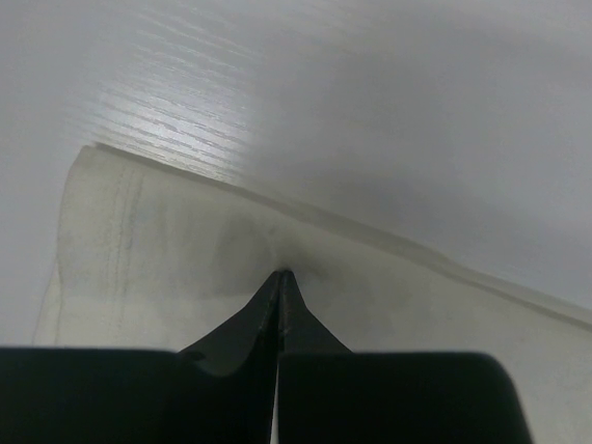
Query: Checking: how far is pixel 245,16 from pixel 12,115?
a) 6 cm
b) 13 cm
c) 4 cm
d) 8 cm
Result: d)
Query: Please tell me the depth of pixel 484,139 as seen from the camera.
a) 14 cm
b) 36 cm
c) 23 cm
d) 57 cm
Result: a)
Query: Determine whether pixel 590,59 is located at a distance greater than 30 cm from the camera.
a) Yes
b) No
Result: b)
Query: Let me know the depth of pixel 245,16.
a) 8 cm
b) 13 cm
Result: b)
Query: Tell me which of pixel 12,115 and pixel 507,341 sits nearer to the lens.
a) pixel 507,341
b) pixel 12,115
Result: b)
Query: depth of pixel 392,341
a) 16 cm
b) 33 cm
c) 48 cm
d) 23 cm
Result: a)
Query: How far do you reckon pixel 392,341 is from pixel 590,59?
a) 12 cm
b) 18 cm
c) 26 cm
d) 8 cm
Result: a)
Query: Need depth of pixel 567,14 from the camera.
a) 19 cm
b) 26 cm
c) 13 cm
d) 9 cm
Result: c)
